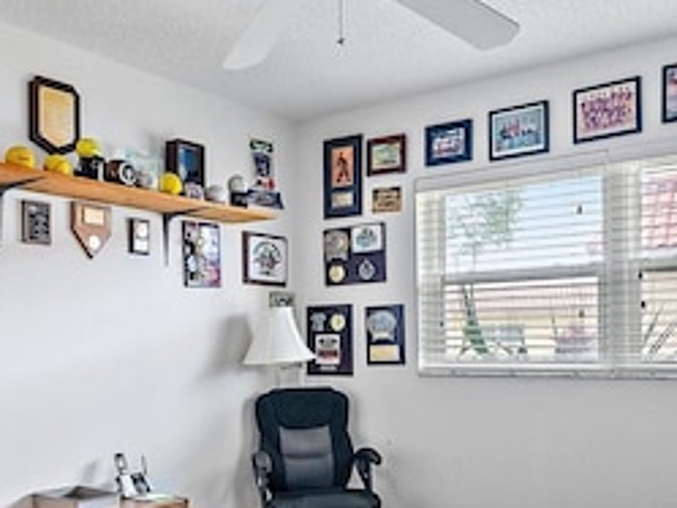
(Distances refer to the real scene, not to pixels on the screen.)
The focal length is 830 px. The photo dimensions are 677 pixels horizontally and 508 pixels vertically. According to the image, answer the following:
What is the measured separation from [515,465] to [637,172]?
1429 millimetres

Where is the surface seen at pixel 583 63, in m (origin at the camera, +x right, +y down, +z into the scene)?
(1.08, -0.83, 3.83)

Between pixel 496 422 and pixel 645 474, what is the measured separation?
71cm

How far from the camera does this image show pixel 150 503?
10.6 feet

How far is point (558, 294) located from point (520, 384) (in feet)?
1.49

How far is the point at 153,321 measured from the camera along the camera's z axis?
3787mm

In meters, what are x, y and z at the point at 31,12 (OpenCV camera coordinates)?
(-1.16, -0.90, 3.18)

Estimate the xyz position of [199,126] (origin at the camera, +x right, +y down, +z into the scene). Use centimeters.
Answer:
(-69, -61, 413)

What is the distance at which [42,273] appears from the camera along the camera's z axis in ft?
10.9

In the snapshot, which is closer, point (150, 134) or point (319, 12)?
point (319, 12)

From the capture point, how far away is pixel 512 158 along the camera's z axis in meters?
4.01

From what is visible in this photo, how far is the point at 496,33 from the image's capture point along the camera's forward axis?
7.78 ft

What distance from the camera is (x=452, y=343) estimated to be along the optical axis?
414 centimetres

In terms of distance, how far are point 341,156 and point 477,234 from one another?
35.9 inches

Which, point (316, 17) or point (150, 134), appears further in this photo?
point (150, 134)

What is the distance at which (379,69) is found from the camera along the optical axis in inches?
153

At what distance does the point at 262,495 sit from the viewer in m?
3.93

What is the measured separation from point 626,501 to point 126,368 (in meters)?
2.27

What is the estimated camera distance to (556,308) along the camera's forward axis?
3.87 m

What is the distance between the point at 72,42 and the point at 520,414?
8.45 ft
